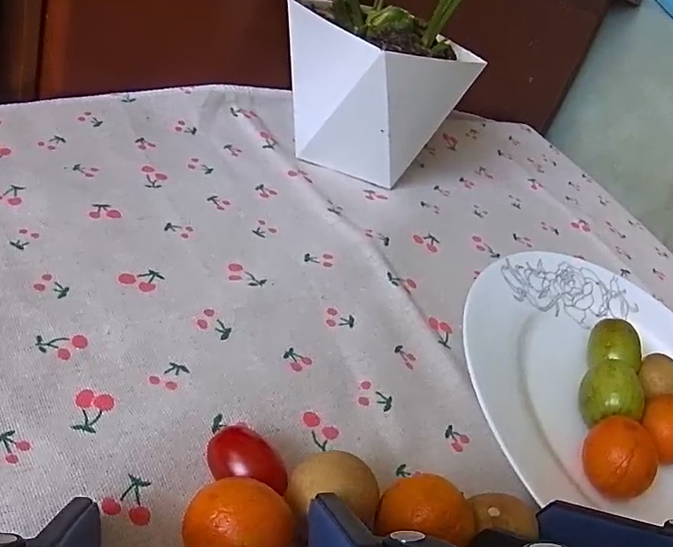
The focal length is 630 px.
**Question:** From where this photo was taken, how far away is the spot at [140, 102]?
**Answer:** 0.336 m

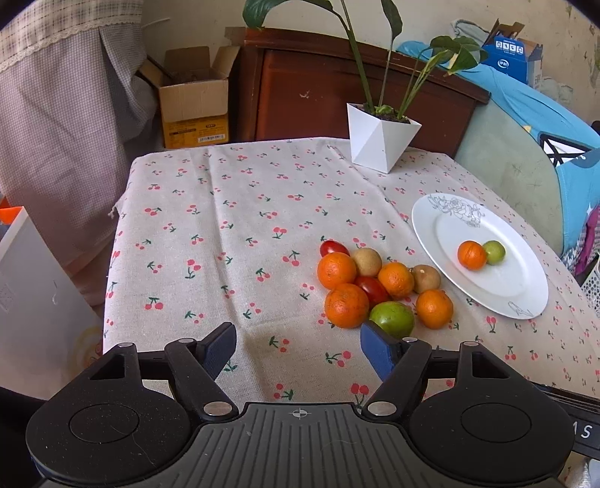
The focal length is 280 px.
**Question:** From where this photo was taken, how far away is the spot at [321, 227]?
**Answer:** 0.271 m

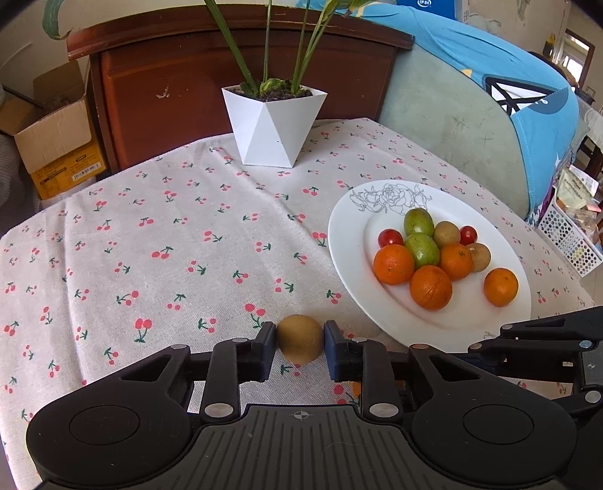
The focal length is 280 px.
**Question:** From where this photo was taken, how far away is the spot at [322, 303]?
**Answer:** 0.192 m

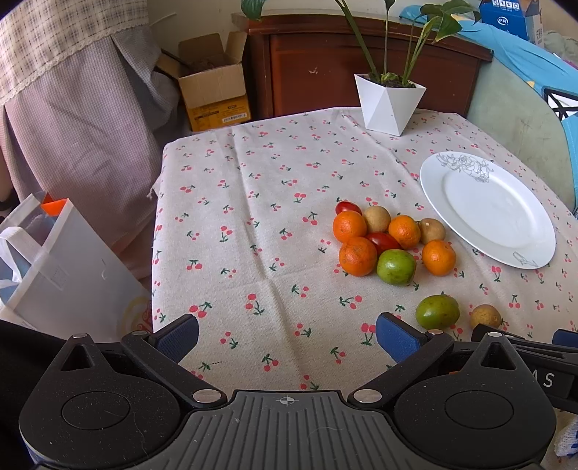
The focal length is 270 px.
**Question:** From where this photo was taken, how far away is the spot at [502, 125]?
**Answer:** 0.411 m

